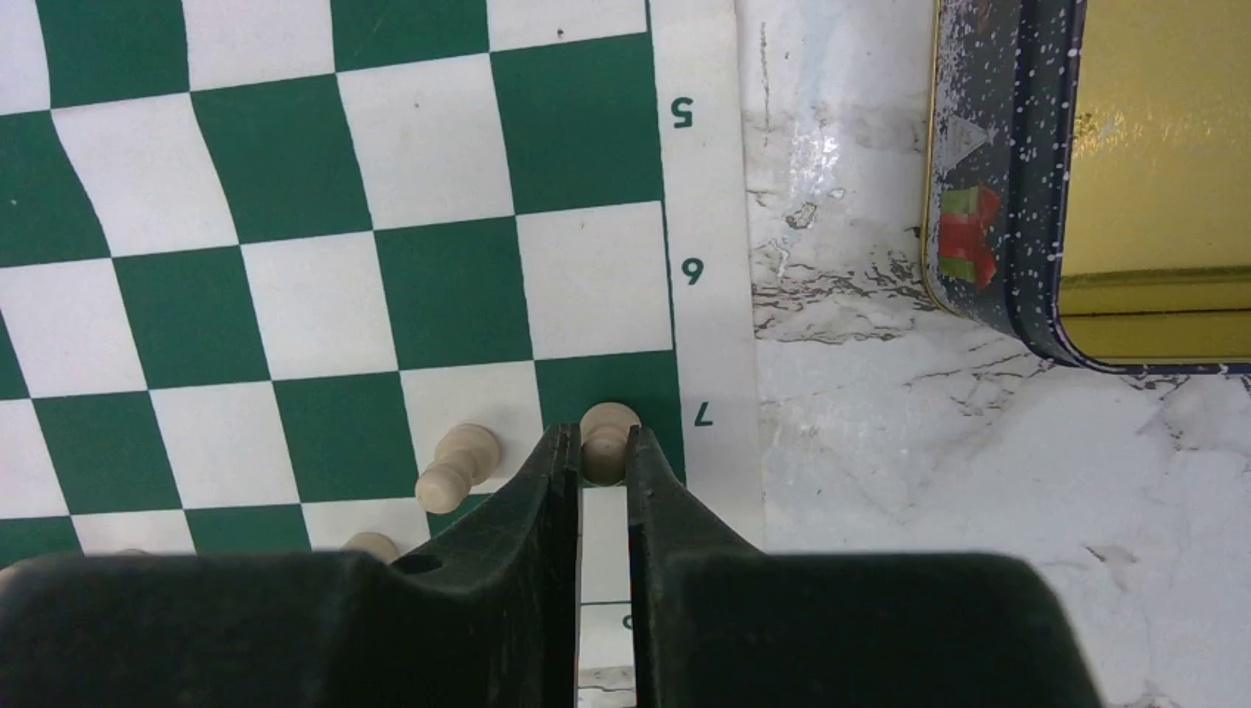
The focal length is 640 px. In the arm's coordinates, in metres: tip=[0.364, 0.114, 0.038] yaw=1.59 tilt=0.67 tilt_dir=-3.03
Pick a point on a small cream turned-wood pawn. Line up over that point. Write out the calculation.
Small cream turned-wood pawn: at (466, 450)
Spot straight below the gripper: (615, 414)
Gap right in the picture ≈ -0.038 m
Gap up in the picture ≈ -0.008 m
Picture right, in the arm's axes = (cos(yaw), sin(yaw)) = (cos(1.59), sin(1.59)) = (-0.019, 1.000)
Picture up, in the arm's axes = (-sin(yaw), cos(yaw)) = (-1.000, -0.019)
Move = gap right * picture right + gap up * picture up = -0.038 * (-0.019, 1.000) + (-0.008) * (-1.000, -0.019) = (0.009, -0.038) m
Goal = tip + move = (0.364, 0.114) + (0.009, -0.038) = (0.373, 0.076) m
Distance to move = sqrt(0.009^2 + (-0.038)^2) = 0.039 m
Lined up to begin with (within 0.02 m)? 0.039 >= 0.02, so no
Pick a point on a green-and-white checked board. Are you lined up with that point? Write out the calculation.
Green-and-white checked board: at (375, 229)
Spot straight below the gripper: (615, 414)
Gap right in the picture ≈ -0.060 m
Gap up in the picture ≈ 0.048 m
Picture right, in the arm's axes = (cos(yaw), sin(yaw)) = (cos(1.59), sin(1.59)) = (-0.019, 1.000)
Picture up, in the arm's axes = (-sin(yaw), cos(yaw)) = (-1.000, -0.019)
Move = gap right * picture right + gap up * picture up = -0.060 * (-0.019, 1.000) + 0.048 * (-1.000, -0.019) = (-0.047, -0.061) m
Goal = tip + move = (0.364, 0.114) + (-0.047, -0.061) = (0.317, 0.053) m
Distance to move = sqrt((-0.047)^2 + (-0.061)^2) = 0.077 m
Lined up (within 0.02 m)? 0.077 >= 0.02, so no
